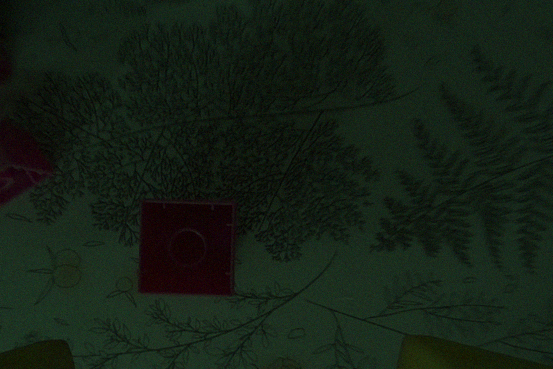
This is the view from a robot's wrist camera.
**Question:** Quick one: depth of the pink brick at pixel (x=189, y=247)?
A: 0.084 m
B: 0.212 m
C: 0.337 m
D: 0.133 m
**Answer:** D: 0.133 m

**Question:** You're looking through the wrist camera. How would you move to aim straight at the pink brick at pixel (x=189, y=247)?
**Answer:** 0.015 m to the left, 0.003 m up.

